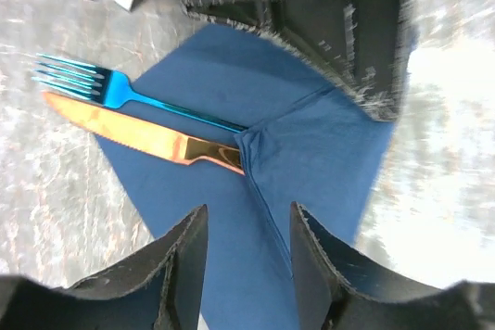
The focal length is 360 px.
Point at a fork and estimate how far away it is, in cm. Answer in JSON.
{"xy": [84, 81], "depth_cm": 24.3}
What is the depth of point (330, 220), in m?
0.216
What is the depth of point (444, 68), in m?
0.197
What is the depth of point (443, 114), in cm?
19.9
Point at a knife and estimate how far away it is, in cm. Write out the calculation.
Location: (155, 139)
Edge pixels: (138, 149), (147, 121)
Span in pixels = √((147 − 138)² + (149 − 121)²) = 29 px
Actual span ≈ 1.9 cm
Depth = focal length × actual span / span in pixels = 360 × 1.9 / 29 = 23.6 cm
